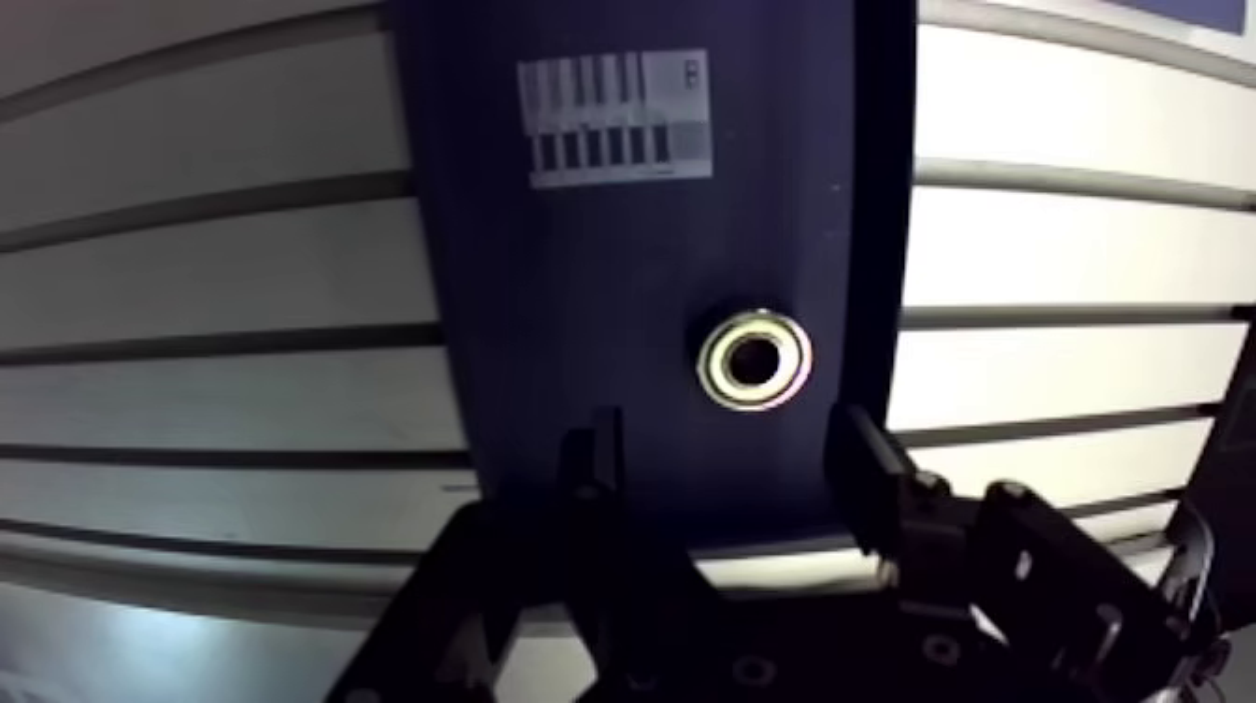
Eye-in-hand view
In a mirrored copy of the camera image, which side of the dark blue housing block located at (x=559, y=281) would the bearing appear on: left or right?
left
After turning the printed photo 360 degrees, which side of the dark blue housing block located at (x=559, y=281) is the bearing on, right or left?
right
